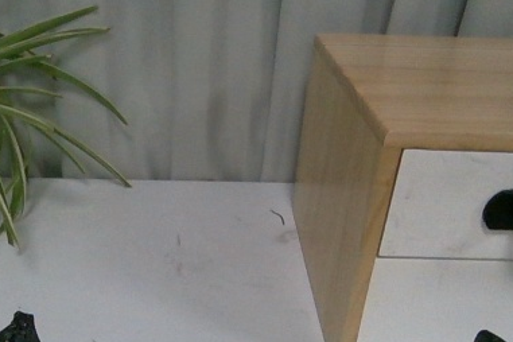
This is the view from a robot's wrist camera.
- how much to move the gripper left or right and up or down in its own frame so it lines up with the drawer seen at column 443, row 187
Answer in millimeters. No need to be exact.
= right 146, down 85
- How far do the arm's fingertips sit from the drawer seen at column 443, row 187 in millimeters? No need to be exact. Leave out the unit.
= 277
